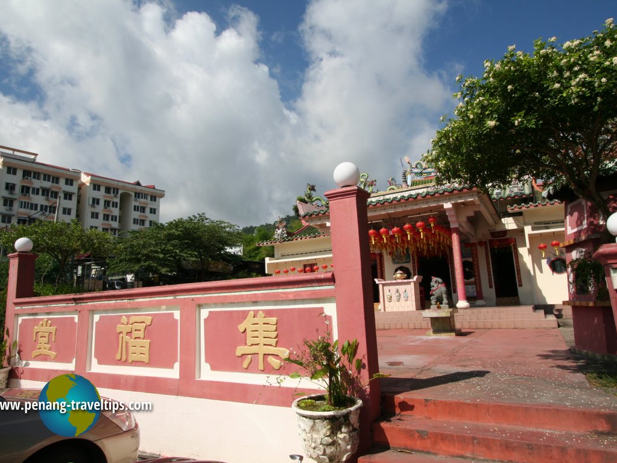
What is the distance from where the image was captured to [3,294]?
356 inches

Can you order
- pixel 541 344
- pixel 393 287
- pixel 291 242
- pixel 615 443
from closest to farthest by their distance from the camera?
1. pixel 615 443
2. pixel 541 344
3. pixel 393 287
4. pixel 291 242

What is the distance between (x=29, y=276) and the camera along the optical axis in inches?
303

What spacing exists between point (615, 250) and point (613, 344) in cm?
286

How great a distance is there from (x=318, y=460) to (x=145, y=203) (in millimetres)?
61037

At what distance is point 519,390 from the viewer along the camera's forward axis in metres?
3.80

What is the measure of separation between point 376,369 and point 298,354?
812 millimetres

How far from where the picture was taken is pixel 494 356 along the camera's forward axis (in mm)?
5895

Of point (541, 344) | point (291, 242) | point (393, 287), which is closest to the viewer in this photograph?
point (541, 344)

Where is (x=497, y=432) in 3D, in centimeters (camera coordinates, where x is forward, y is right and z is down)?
(322, 152, 162)

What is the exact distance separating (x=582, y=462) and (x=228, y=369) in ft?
11.0

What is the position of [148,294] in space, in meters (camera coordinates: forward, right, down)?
(5.41, -2.15, 0.86)

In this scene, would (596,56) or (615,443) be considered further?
(596,56)

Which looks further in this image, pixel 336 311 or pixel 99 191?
pixel 99 191

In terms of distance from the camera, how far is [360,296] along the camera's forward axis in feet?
12.4

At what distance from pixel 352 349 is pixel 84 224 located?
187ft

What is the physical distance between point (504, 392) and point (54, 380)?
153 inches

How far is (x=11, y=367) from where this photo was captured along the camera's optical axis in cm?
720

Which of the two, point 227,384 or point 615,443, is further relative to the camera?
point 227,384

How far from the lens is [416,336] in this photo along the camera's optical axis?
29.7 feet

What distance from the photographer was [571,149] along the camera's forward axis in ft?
14.4

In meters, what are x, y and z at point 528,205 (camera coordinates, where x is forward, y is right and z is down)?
(12.92, 7.08, -0.83)

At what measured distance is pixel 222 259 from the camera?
27.4 meters
